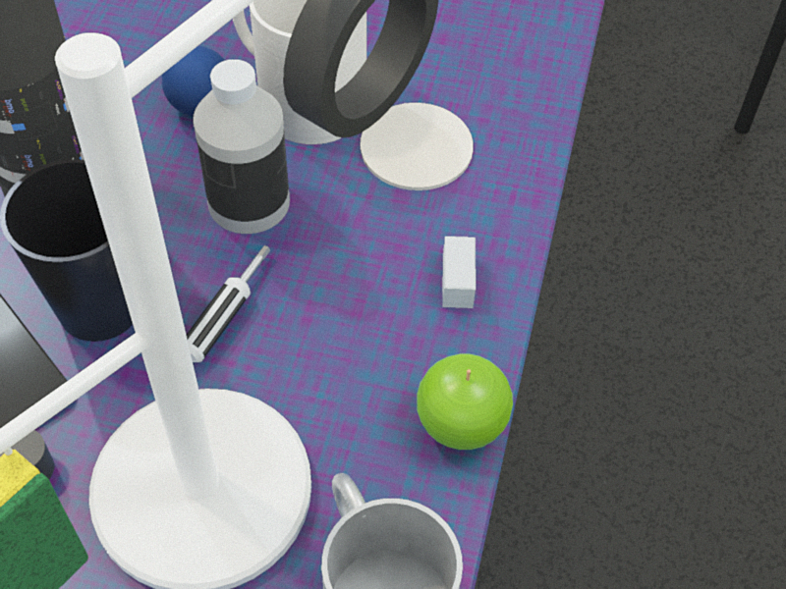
How far does the spot at column 396, row 519 lie from the point of view of this shot? Reply in plain English. Answer: Roughly 71.2 centimetres.
Estimate how far from the lens the bottle seen at column 242, row 151 is. Reply in plain English. Answer: Roughly 82.3 centimetres.
Distance of the ball seen at column 190, row 79 from the lens? Reply in plain English. Answer: The ball seen at column 190, row 79 sits about 92.3 centimetres away.
Now find how far the ball seen at column 190, row 79 is from the bottle seen at column 242, row 151. Reply in plain English. Answer: Roughly 13.3 centimetres in a straight line.
how far is the cup seen at column 67, row 229 from the spot at column 126, row 180 in real life
Reply in plain English. Answer: I'd say 34.9 centimetres.
